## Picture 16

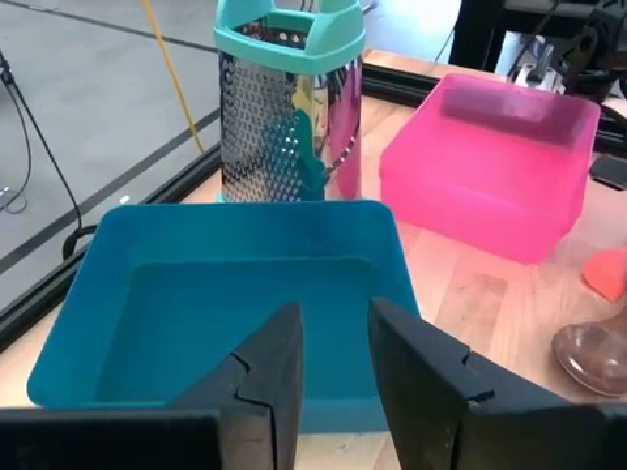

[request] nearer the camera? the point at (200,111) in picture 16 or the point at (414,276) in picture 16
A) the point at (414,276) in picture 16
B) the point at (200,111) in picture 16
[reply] A)
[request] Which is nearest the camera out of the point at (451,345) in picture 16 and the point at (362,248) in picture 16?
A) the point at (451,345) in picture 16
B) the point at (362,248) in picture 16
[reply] A)
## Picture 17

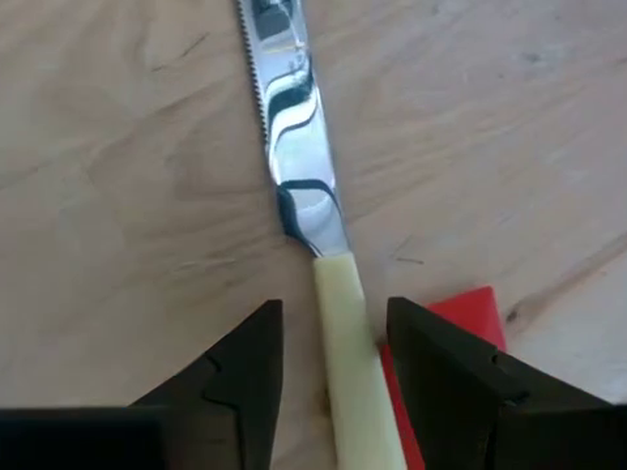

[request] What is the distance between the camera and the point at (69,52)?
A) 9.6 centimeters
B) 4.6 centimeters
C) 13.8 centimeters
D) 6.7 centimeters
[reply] A)
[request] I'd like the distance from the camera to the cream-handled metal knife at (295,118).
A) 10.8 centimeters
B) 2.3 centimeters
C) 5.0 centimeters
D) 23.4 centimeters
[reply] A)
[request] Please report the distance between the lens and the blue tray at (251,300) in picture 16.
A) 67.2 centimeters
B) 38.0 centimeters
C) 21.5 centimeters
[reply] B)
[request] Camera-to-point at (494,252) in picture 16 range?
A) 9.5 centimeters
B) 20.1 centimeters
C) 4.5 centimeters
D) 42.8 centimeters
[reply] D)
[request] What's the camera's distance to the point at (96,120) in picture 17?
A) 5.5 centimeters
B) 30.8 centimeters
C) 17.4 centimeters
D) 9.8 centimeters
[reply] D)
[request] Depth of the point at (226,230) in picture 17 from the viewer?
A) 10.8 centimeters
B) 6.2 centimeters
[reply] A)
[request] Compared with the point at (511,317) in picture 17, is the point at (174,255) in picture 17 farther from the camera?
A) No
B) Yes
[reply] A)
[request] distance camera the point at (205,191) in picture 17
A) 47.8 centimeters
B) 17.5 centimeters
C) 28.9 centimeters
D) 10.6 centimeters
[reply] D)
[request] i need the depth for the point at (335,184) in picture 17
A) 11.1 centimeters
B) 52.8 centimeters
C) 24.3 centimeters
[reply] A)
